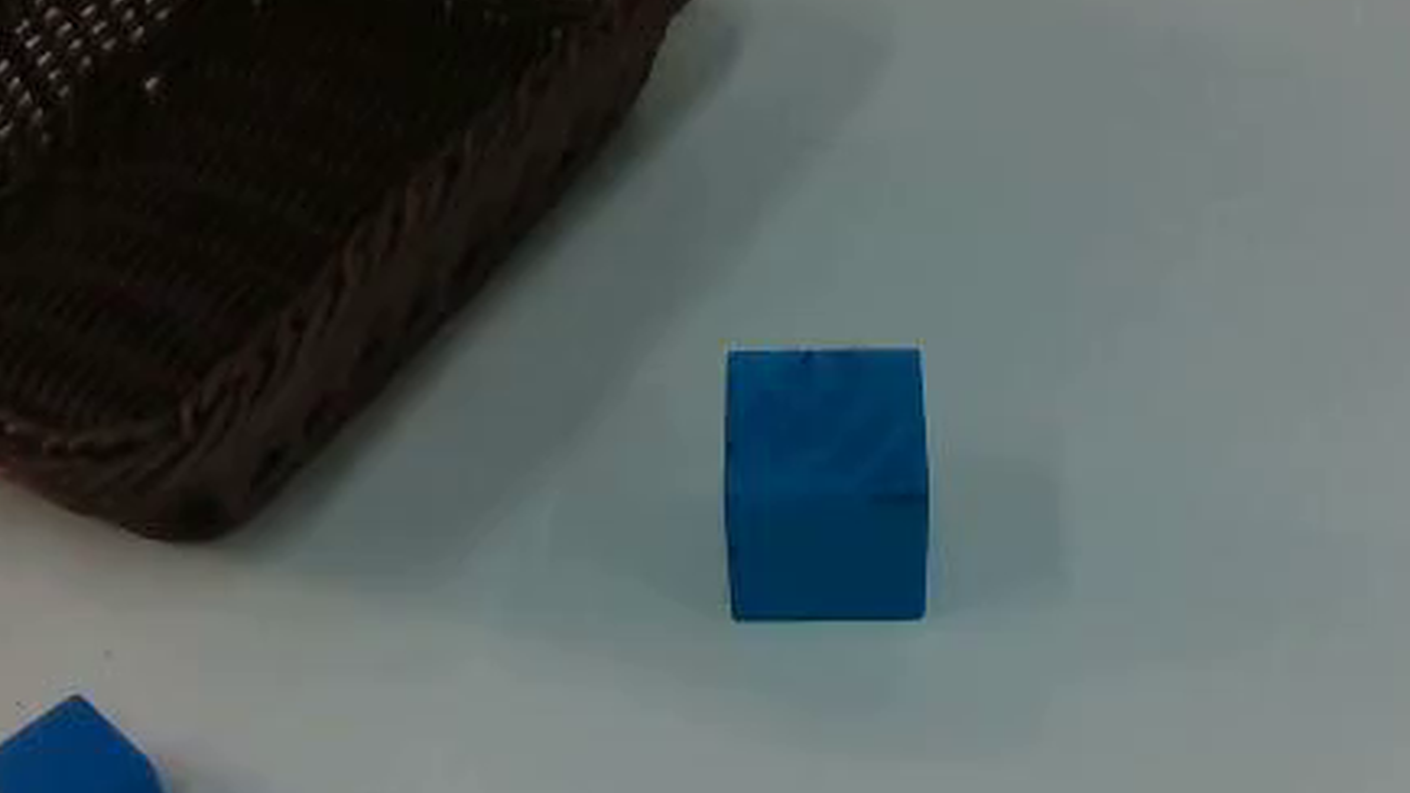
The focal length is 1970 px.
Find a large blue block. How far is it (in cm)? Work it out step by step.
Position in the image: (826, 485)
Opposite edges: (822, 350), (828, 620)
Apparent span = √((828 - 822)² + (620 - 350)²) = 270 px
Physical span ≈ 6.8 cm
Depth = focal length · physical span / apparent span = 1970 · 6.8 / 270 = 49.6 cm
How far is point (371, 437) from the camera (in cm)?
55.3
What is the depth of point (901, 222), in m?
0.607
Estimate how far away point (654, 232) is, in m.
0.607
